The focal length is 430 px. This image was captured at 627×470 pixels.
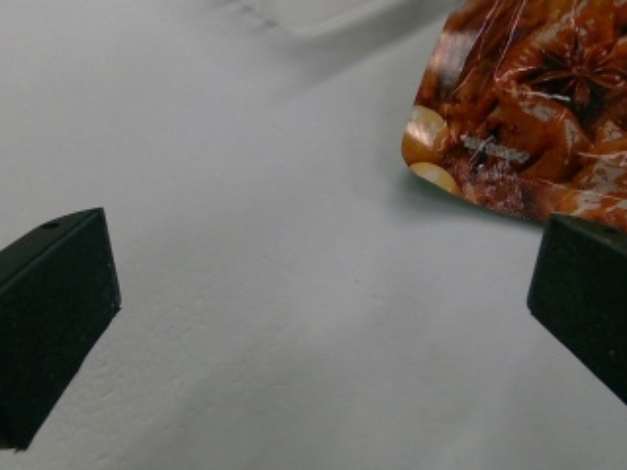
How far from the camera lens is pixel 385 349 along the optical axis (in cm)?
14.4

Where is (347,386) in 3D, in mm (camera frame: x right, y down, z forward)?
(11, 48, 136)

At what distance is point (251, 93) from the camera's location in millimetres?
223

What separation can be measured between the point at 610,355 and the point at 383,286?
88mm

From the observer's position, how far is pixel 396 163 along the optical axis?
0.644 feet

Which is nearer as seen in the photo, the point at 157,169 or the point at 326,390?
the point at 326,390

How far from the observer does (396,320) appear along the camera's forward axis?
15.0 centimetres

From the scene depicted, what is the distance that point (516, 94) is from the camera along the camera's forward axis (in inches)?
6.94

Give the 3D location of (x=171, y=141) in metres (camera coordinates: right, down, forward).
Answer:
(-0.068, -0.044, 0.199)

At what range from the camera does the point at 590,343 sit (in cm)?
7.6

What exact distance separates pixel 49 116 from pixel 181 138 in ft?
0.23

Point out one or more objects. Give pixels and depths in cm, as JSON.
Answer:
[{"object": "snack bag", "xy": [584, 118], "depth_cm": 17.4}]

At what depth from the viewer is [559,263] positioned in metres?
0.08

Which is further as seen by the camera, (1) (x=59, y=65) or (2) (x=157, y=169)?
(1) (x=59, y=65)

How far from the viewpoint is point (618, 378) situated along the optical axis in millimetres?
71

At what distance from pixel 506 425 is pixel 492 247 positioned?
0.07 meters

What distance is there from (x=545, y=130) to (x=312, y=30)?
15.4cm

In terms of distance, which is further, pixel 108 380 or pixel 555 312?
pixel 108 380
